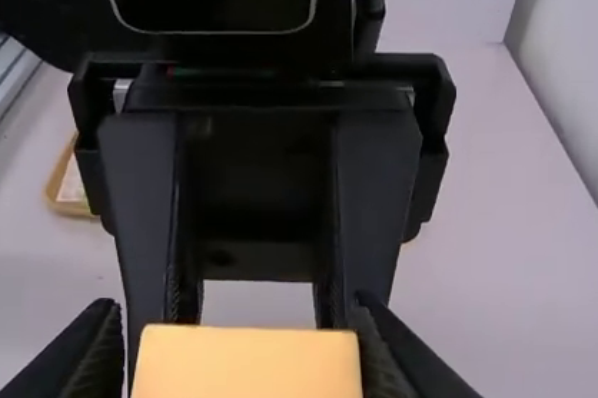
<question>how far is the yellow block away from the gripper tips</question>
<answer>1.8cm</answer>
